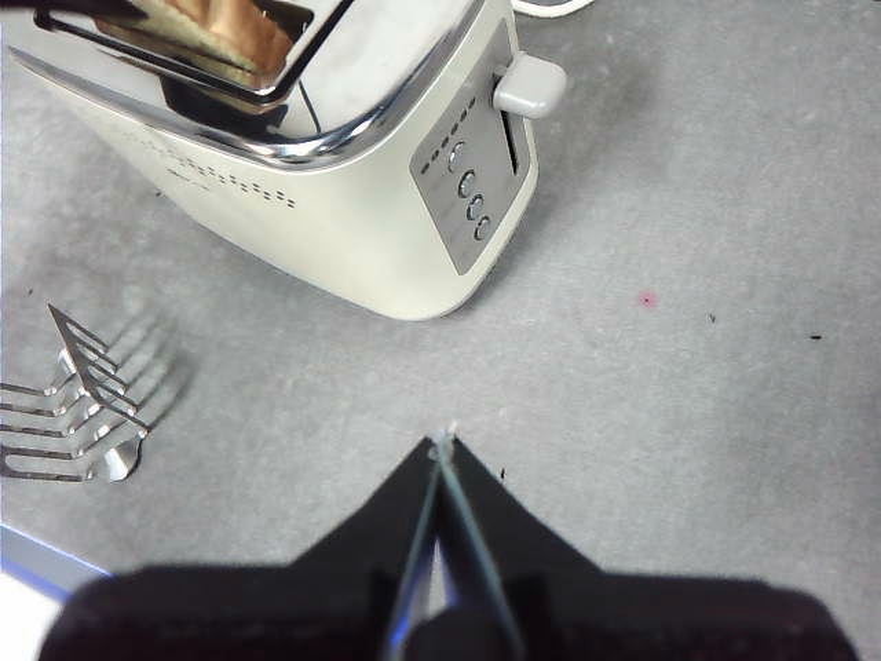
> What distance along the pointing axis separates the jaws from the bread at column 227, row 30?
About 15.1 cm along the axis.
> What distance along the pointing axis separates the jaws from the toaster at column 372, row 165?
About 13.9 cm along the axis.
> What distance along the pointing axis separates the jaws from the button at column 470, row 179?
About 19.6 cm along the axis.
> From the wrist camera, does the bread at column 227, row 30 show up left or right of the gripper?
Should be left.
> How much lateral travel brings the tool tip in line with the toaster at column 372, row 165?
About 3.1 cm to the left.
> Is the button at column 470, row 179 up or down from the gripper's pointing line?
Move up.
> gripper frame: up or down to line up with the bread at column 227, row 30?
It's up in the gripper's frame.
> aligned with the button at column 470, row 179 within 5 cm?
yes
